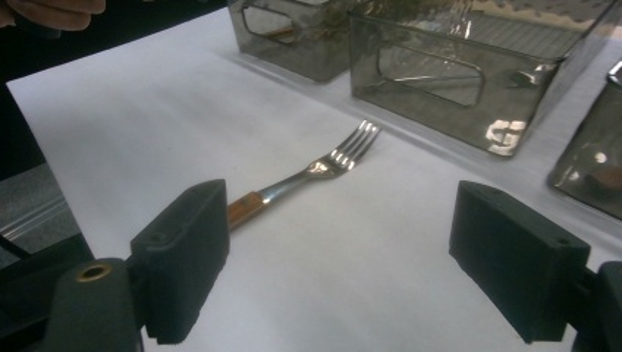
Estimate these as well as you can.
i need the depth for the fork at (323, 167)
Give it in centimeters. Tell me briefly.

The fork at (323, 167) lies at roughly 23.8 centimeters from the camera.

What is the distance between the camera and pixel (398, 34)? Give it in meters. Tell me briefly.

Measured from the camera, pixel (398, 34) is 0.230 meters away.

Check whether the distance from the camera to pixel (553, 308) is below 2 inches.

no

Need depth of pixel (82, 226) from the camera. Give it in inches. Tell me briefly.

Pixel (82, 226) is at a depth of 8.8 inches.

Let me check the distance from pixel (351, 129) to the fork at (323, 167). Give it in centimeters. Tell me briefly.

From pixel (351, 129) to the fork at (323, 167) it is 5.3 centimeters.

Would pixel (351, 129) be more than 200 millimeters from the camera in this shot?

yes

